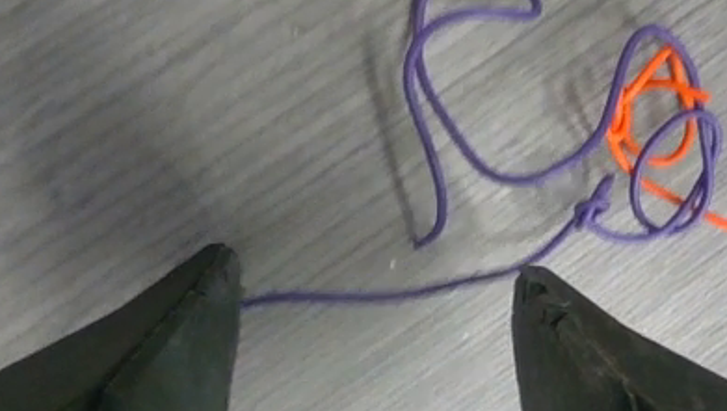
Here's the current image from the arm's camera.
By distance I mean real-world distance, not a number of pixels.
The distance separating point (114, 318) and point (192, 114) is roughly 2 inches.
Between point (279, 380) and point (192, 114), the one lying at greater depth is point (279, 380).
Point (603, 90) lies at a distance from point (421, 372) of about 3 inches.
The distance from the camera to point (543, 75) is 6 inches.
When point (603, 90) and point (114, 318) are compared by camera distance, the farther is point (603, 90).
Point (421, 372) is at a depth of 7 inches.
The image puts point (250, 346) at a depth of 6 inches.
